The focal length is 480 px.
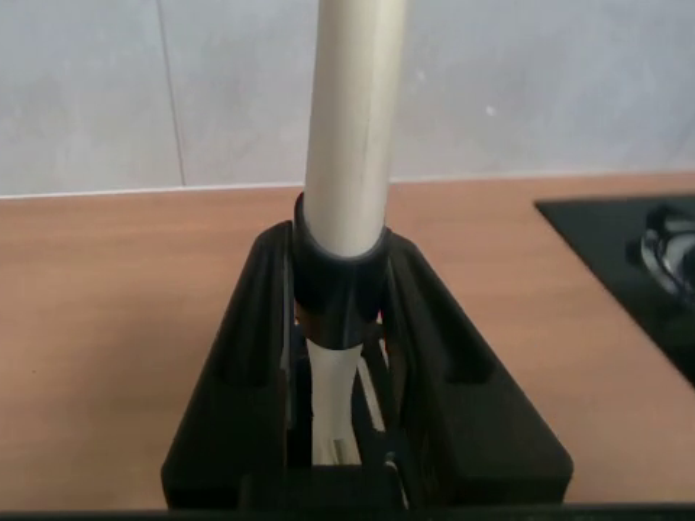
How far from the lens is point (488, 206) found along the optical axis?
0.626 meters

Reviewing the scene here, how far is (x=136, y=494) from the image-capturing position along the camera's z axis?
354 millimetres

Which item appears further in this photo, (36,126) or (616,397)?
(36,126)

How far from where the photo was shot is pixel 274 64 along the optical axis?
22.40 inches

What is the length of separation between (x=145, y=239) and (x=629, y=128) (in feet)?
2.230

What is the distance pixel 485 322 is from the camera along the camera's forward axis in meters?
0.472

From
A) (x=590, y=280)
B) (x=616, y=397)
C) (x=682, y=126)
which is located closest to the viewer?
(x=616, y=397)

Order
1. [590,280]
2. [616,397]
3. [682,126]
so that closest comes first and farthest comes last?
1. [616,397]
2. [590,280]
3. [682,126]

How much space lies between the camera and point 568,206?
25.12 inches

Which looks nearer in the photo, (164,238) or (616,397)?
(616,397)

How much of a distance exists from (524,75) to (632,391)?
1.291 feet

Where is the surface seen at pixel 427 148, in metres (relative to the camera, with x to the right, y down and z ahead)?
(0.109, -0.156, 0.667)

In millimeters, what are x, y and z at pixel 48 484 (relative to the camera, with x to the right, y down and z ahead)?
(-236, 177, 345)

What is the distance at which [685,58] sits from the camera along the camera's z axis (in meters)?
0.636

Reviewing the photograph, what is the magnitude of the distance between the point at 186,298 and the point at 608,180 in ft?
2.004

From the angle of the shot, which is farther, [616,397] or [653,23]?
[653,23]

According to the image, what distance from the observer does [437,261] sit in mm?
525

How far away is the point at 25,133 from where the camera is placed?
564 mm

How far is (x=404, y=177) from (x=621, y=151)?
1.064ft

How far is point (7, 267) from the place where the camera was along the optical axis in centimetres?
49.8

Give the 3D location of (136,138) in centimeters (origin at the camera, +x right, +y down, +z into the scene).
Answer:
(-27.9, -16.3, 59.8)

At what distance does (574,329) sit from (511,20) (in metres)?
0.356

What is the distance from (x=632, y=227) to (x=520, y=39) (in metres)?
0.267
